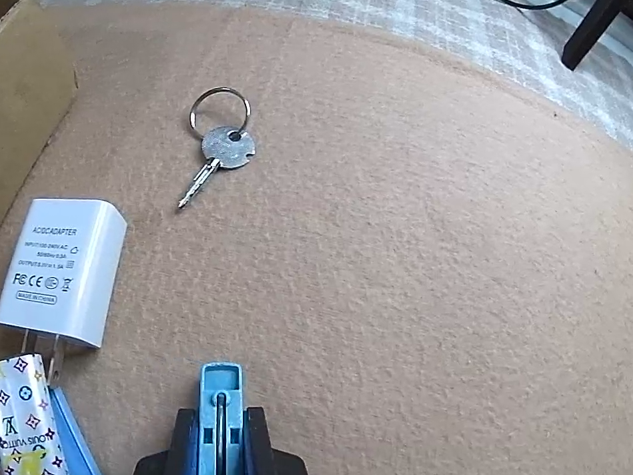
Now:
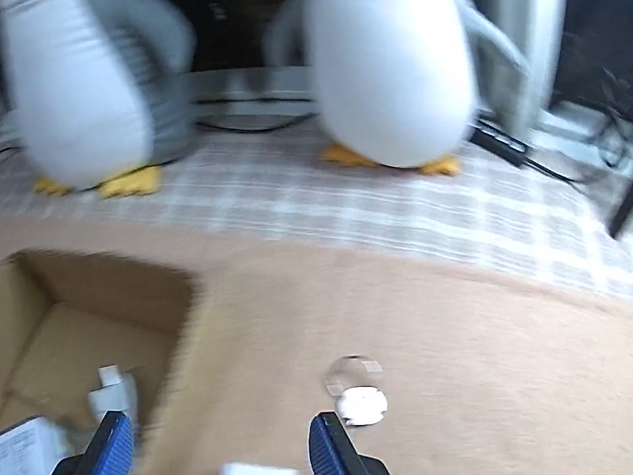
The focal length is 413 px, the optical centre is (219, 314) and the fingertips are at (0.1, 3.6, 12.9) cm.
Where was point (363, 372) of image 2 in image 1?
[230, 110]
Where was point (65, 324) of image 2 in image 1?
out of view
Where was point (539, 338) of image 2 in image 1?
[477, 116]
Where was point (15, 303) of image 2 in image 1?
out of view
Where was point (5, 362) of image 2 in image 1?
out of view
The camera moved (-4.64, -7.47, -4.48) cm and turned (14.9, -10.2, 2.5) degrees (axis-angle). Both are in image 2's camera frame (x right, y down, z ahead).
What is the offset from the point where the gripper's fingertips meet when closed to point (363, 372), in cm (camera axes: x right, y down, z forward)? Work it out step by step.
In image 1: (230, 110)
Lens distortion: too large to triangulate
Depth by eye ≈ 21.8 cm
Right of the camera ≈ 8.0 cm
Down from the camera ≈ 3.2 cm
Offset = (right, down, depth) − fingertips = (8.0, 3.2, 21.8) − (0.1, 3.6, 12.9) = (7.9, -0.4, 8.9) cm
Would closing now pinch that exact spot? no
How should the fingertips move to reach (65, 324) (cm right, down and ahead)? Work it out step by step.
In image 1: out of view, so can't triangulate
Depth by eye ≈ 29.2 cm
Right of the camera ≈ -11.5 cm
Down from the camera ≈ 0.7 cm
Offset = (right, down, depth) − fingertips = (-11.5, 0.7, 29.2) − (0.1, 3.6, 12.9) = (-11.6, -2.9, 16.3) cm
Would closing now pinch that exact spot? no
